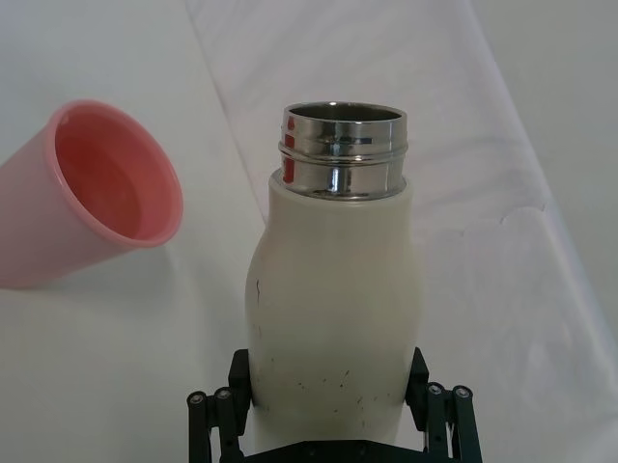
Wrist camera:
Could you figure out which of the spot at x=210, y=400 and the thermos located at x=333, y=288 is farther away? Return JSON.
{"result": "spot at x=210, y=400"}
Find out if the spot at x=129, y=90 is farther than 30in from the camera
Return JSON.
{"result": false}
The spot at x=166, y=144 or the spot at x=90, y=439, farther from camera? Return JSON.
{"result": "spot at x=166, y=144"}
